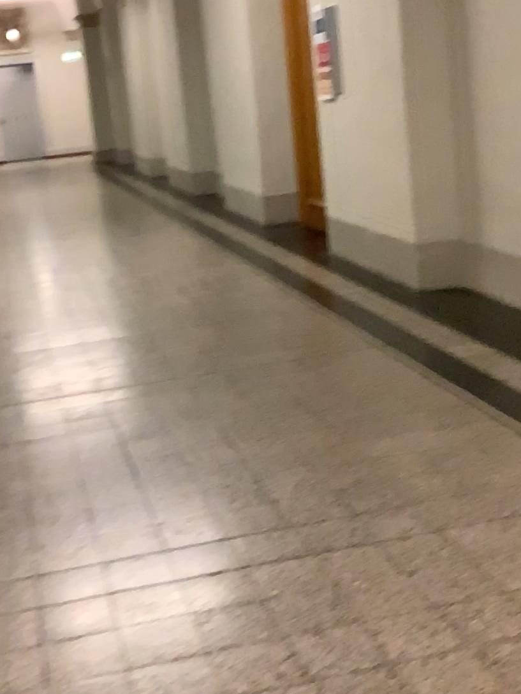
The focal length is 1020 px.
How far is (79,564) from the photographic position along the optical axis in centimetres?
315

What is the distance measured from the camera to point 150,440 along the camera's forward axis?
13.6 feet

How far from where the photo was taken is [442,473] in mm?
3601

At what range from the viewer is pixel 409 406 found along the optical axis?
429 cm

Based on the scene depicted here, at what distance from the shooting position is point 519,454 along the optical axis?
3.72 m

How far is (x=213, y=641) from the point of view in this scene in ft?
8.82

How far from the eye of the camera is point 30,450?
4.13 meters

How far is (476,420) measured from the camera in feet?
13.4

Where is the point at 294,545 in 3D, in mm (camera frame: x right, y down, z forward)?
(99, 596, 3182)

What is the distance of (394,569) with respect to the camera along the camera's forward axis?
2.99m
